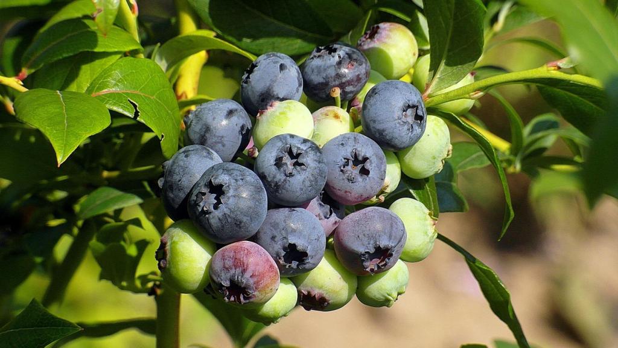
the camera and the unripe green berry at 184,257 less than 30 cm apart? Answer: yes
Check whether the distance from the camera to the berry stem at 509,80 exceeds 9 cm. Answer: yes
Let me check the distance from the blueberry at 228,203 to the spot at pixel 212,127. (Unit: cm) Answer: approx. 2.1 cm
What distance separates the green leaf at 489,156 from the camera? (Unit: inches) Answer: approx. 7.7 in
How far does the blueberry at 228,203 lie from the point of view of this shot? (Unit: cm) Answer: approx. 17.2 cm
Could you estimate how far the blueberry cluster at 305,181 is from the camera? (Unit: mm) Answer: approx. 176 mm
